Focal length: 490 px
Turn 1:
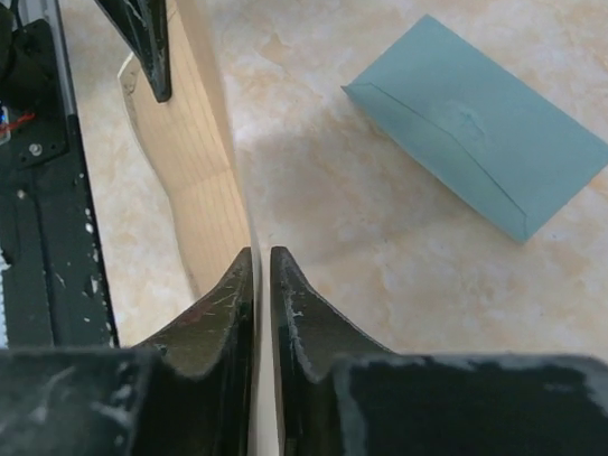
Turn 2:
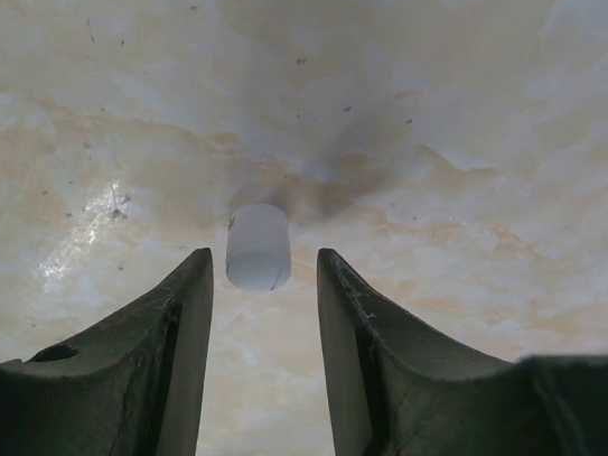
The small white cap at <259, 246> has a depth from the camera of 5.4 in.
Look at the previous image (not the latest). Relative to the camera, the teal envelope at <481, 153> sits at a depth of 17.3 in.
